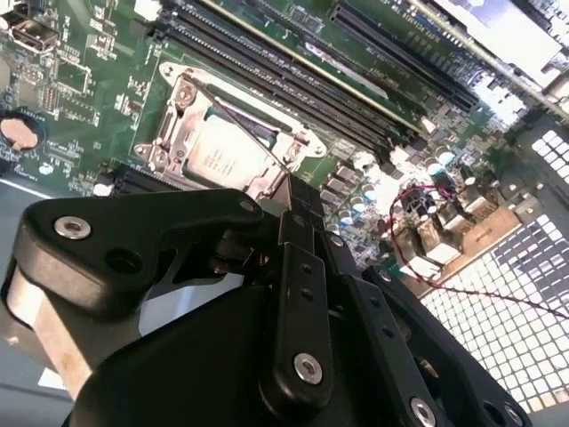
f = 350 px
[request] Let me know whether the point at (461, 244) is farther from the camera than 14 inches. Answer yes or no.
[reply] No.
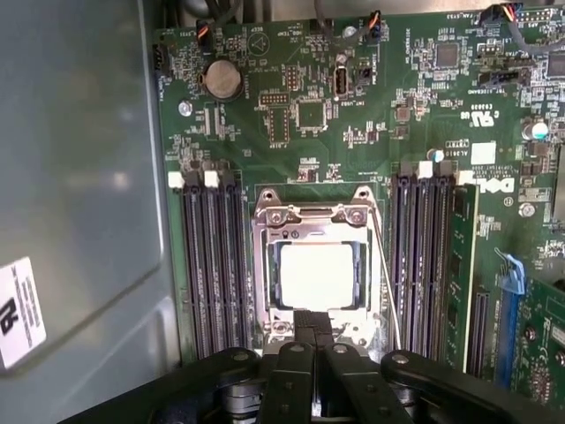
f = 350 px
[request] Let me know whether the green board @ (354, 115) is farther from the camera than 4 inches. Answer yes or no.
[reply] Yes.
